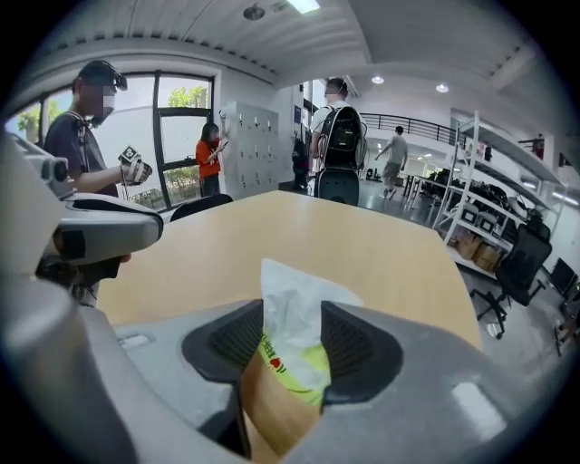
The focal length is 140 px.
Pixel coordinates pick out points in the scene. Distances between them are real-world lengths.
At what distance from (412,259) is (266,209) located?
56.6 centimetres

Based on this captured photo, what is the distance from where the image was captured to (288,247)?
359 millimetres

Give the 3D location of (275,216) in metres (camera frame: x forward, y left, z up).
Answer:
(0.542, 0.065, 0.070)

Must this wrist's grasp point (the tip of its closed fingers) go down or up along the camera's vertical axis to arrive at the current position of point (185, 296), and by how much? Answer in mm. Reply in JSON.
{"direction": "down", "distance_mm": 65}

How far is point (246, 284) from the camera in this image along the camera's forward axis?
0.247 meters

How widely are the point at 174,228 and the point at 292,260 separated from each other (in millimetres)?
455

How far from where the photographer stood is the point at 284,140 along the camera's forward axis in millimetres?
2711

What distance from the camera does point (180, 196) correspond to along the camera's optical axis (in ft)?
5.857

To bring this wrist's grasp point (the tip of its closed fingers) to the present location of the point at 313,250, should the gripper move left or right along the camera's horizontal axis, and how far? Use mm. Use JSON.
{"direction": "right", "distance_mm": 64}

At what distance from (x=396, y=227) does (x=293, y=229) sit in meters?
0.436

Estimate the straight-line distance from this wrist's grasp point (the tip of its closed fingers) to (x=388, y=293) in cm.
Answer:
24.2

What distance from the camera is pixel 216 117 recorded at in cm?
159.6

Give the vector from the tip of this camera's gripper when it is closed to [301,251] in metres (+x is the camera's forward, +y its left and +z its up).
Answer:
(0.239, -0.033, 0.007)

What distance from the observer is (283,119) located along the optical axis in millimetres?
2444

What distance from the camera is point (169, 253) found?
0.994 feet

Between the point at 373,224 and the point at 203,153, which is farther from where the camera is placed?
the point at 203,153

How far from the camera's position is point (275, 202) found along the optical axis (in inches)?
27.41

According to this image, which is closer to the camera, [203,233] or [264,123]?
[203,233]

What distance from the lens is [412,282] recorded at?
24.2 centimetres

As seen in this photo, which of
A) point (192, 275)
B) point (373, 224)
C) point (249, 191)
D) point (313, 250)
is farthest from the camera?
point (249, 191)

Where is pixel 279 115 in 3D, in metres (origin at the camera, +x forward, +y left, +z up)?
(2.334, 0.242, 2.468)

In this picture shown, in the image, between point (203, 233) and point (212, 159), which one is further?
point (212, 159)

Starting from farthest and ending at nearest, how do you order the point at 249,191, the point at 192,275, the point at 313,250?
1. the point at 249,191
2. the point at 313,250
3. the point at 192,275

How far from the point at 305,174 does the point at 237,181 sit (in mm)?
1585

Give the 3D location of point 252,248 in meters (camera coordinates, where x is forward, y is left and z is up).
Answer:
(0.349, 0.101, -0.040)

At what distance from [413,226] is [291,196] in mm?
682

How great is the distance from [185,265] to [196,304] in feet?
0.409
